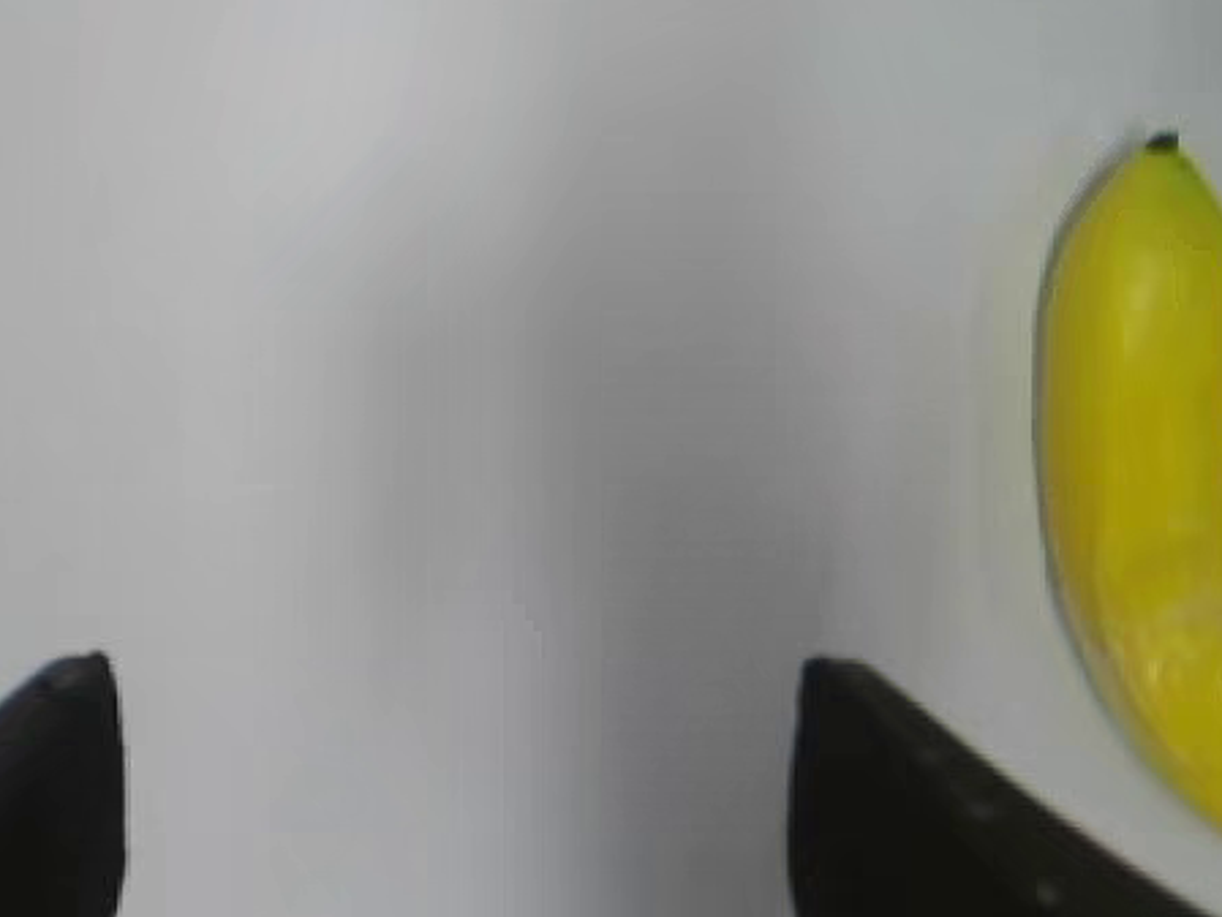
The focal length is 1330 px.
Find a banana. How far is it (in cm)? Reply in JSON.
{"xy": [1163, 496], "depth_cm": 25.9}
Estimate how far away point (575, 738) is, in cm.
31.1
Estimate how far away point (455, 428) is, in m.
0.295
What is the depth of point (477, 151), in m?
0.280
